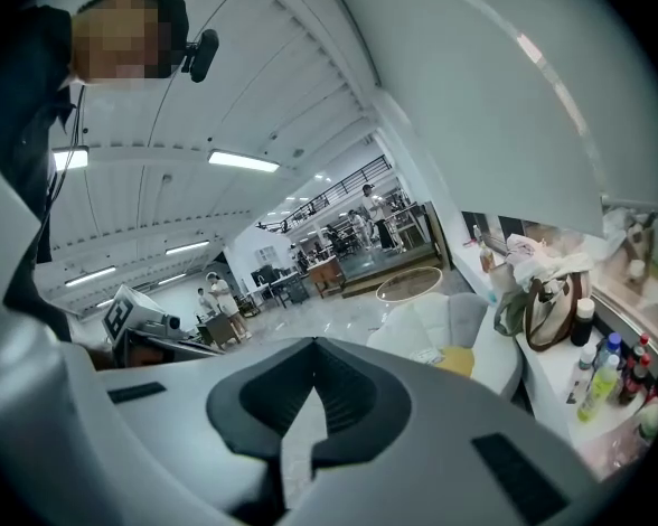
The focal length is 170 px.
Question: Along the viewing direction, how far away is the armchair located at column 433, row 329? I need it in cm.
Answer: 98.1 cm

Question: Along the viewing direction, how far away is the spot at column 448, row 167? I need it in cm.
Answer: 124.6 cm

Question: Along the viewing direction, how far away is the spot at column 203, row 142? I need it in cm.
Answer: 148.4 cm

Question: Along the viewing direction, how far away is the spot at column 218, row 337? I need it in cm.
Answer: 284.4 cm

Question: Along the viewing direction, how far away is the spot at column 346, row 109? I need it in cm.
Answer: 214.0 cm

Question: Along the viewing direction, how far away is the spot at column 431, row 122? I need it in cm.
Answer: 99.4 cm

